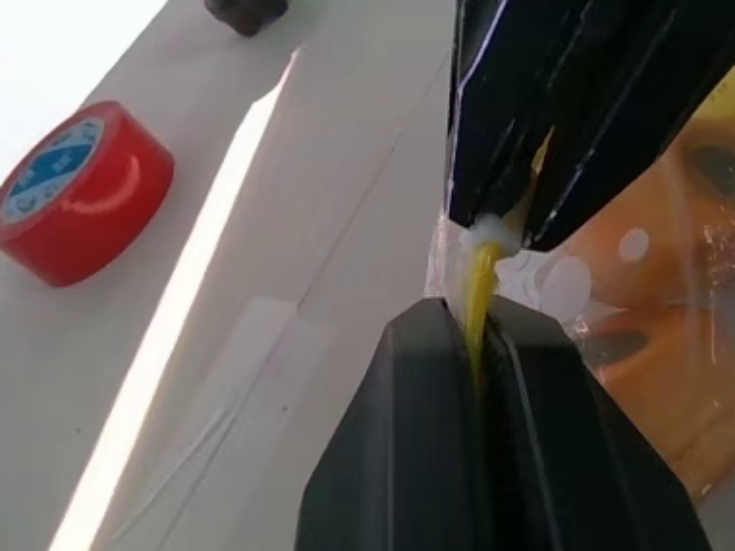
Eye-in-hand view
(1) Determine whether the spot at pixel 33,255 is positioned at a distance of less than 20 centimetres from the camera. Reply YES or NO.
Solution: NO.
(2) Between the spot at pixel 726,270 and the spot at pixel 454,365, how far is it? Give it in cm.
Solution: 14.4 centimetres.
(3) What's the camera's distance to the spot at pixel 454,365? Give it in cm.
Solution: 7.3 centimetres.
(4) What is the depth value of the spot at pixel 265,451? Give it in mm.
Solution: 278 millimetres.
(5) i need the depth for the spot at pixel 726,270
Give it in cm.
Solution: 19.1 centimetres.
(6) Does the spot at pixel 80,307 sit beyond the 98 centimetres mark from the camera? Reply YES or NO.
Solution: NO.
